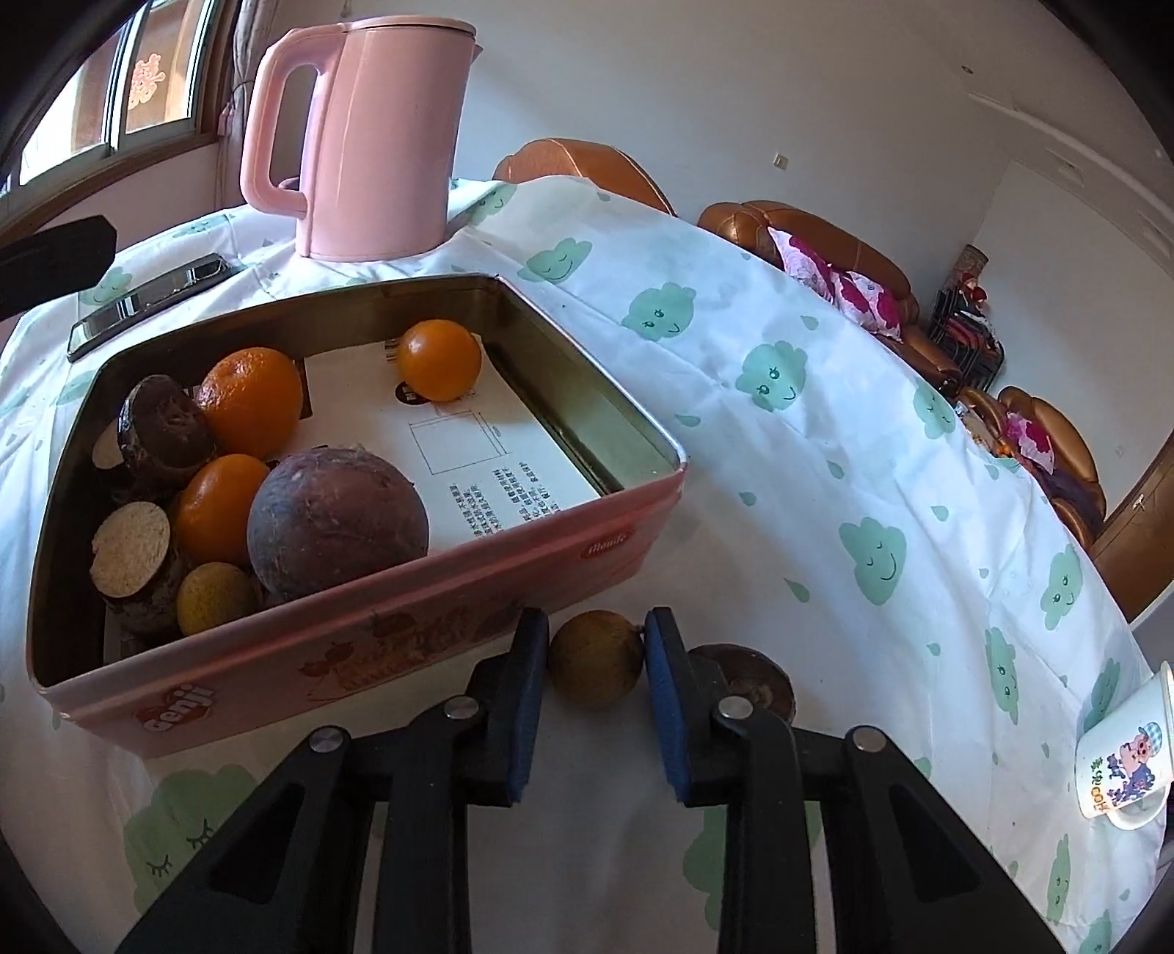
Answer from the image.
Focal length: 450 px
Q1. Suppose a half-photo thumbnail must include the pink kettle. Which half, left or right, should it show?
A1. Left

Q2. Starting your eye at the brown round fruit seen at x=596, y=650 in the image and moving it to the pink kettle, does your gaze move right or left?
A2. Left

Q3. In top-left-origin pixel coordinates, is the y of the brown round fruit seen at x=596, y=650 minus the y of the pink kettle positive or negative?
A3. Positive

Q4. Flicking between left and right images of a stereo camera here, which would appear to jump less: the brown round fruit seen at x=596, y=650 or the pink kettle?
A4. The pink kettle

